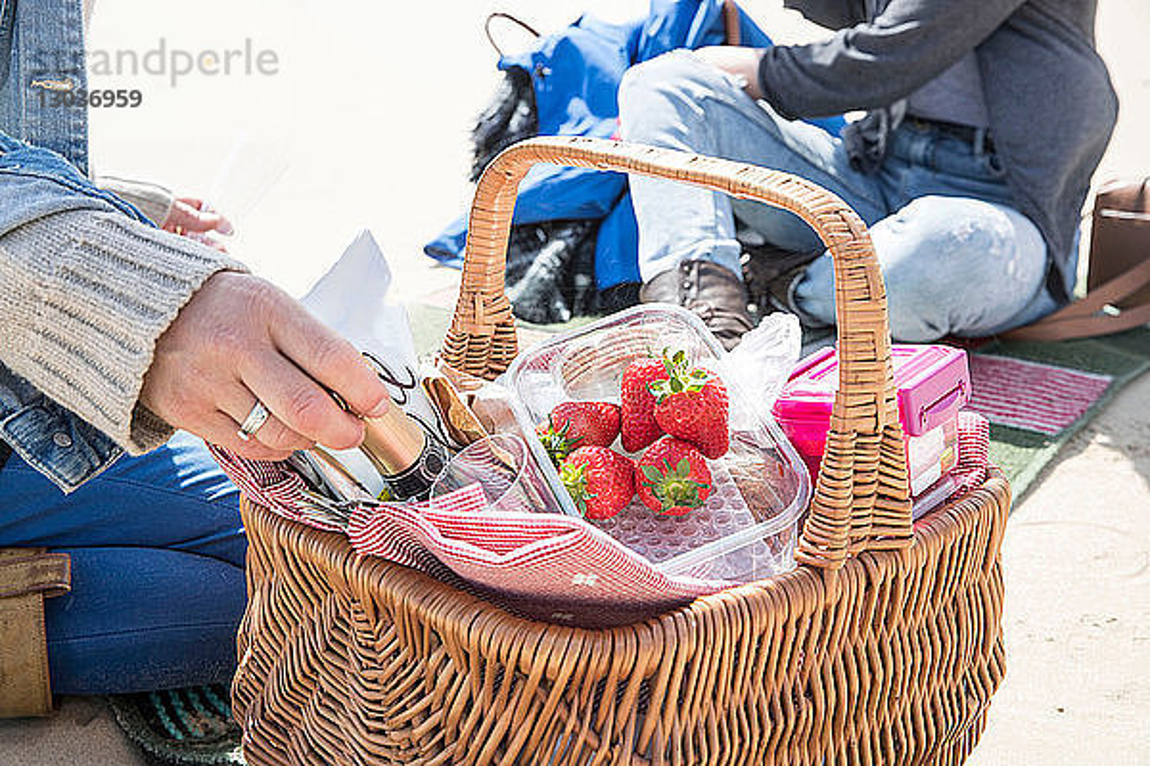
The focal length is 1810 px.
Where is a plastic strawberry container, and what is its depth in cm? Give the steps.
Position in the image: (738, 477)
Edges: (562, 336), (792, 565)
Size in pixels = sqrt((792 - 562)**2 + (565 - 336)**2) = 325 px
Actual size ~ 16.1 cm
Depth = focal length * actual size / size in pixels = 1810 * 16.1 / 325 = 89.7 cm
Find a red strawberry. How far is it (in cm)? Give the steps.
Position in the image: (692, 405)
Edges: (664, 353), (721, 456)
Size in pixels = sqrt((721 - 664)**2 + (456 - 353)**2) = 118 px
Actual size ~ 5.8 cm
Depth = focal length * actual size / size in pixels = 1810 * 5.8 / 118 = 89.0 cm
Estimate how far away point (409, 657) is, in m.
0.814
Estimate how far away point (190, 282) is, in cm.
73.2
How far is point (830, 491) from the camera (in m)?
0.809
